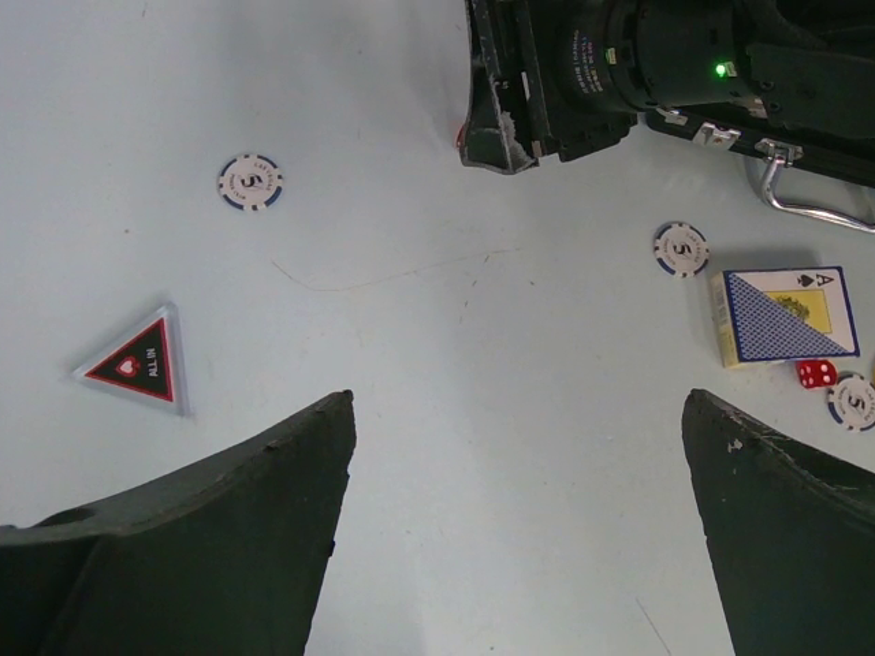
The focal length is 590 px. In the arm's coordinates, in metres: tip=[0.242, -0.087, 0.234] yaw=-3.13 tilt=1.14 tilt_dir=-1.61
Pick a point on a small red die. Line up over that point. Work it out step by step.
Small red die: at (818, 372)
Spot straight below the gripper: (476, 455)
Offset right in the image ≈ 0.234 m
Offset up in the image ≈ 0.056 m
Image right, in the arm's axes = (cos(yaw), sin(yaw)) = (cos(-3.13), sin(-3.13)) = (-1.000, -0.012)
Image up, in the arm's axes = (-sin(yaw), cos(yaw)) = (0.012, -1.000)
Move = offset right × image right + offset up × image up = 0.234 × (-1.000, -0.012) + 0.056 × (0.012, -1.000) = (-0.233, -0.059) m
New position = tip + move = (0.242, -0.087) + (-0.233, -0.059) = (0.009, -0.146) m
Distance to move = √((-0.233)² + (-0.059)²) = 0.240 m
Lined up before the move (within 0.02 m)? 0.240 ≥ 0.02, so no
